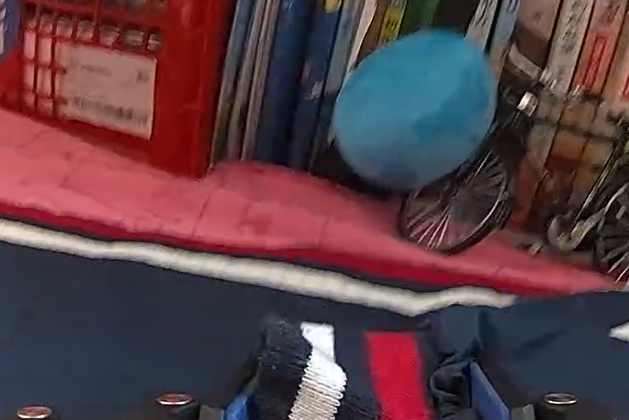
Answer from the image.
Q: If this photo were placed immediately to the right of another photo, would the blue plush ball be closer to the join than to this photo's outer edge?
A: No
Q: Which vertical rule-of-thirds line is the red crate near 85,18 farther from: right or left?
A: Right
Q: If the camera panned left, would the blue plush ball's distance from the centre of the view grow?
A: Yes
